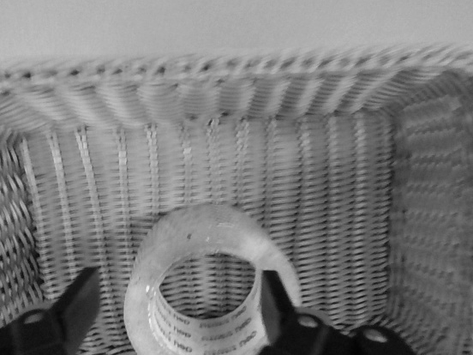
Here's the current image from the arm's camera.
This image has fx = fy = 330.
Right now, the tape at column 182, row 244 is four centimetres from the gripper tips.
